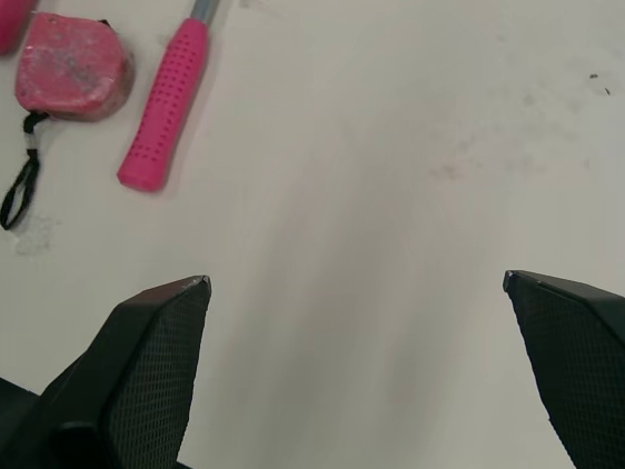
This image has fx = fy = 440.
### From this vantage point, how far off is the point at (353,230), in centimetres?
roughly 23.9 centimetres

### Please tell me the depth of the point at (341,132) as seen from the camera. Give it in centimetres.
roughly 25.4 centimetres

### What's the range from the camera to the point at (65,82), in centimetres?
roughly 24.2 centimetres

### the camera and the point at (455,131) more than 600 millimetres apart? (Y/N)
N

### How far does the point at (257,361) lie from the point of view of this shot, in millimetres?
roughly 220 millimetres

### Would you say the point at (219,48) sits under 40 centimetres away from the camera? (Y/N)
Y

